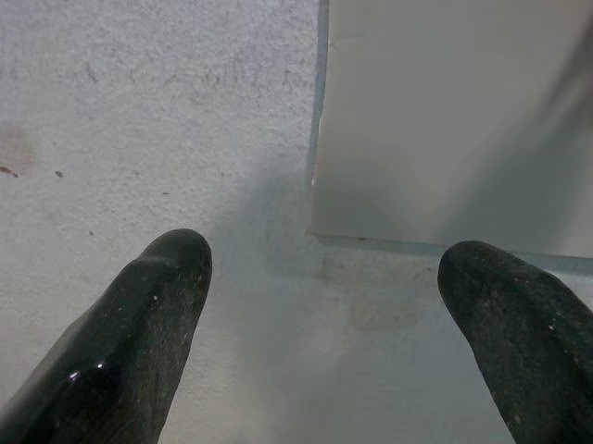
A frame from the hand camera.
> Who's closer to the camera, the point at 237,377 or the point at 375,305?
The point at 375,305
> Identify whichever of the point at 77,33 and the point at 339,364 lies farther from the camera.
The point at 339,364
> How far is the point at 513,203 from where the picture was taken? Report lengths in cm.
15.9 cm
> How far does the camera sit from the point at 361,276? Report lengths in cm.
18.2 cm
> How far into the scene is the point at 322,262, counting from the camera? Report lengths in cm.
18.0 cm
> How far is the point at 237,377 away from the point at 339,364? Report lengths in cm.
6.1 cm
